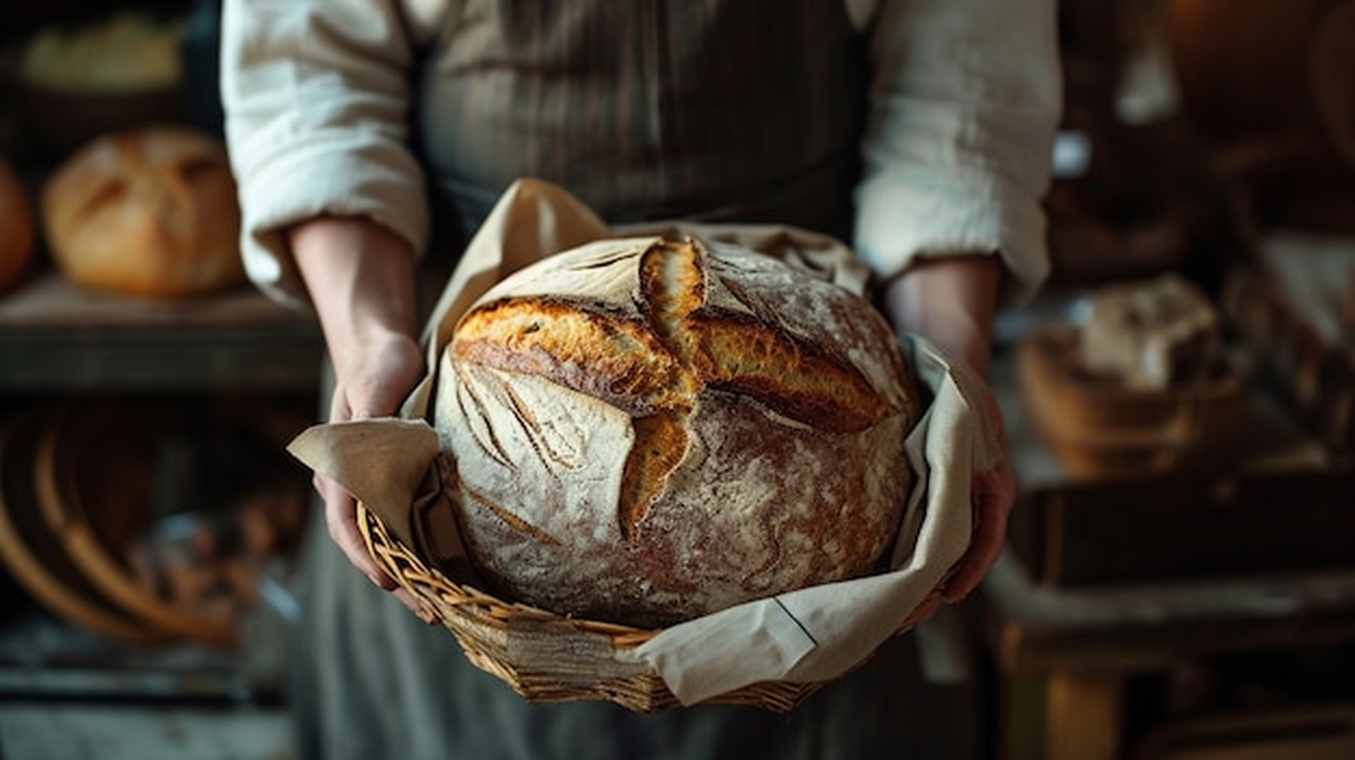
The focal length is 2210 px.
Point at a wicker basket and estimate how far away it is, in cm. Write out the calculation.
Location: (553, 644)
Edge pixels: (362, 535), (791, 709)
Size in pixels = √((791 - 362)² + (709 - 535)²) = 463 px
True size ≈ 22.9 cm
Distance = focal length · true size / size in pixels = 2210 · 22.9 / 463 = 109.3 cm
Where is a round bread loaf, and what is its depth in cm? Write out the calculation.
Location: (674, 429)
Edge pixels: (440, 434), (912, 425)
Size in pixels = √((912 - 440)² + (434 - 425)²) = 472 px
True size ≈ 24.6 cm
Distance = focal length · true size / size in pixels = 2210 · 24.6 / 472 = 115.2 cm
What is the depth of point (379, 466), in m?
1.123
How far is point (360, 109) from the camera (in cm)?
134.0
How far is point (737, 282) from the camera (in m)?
1.195
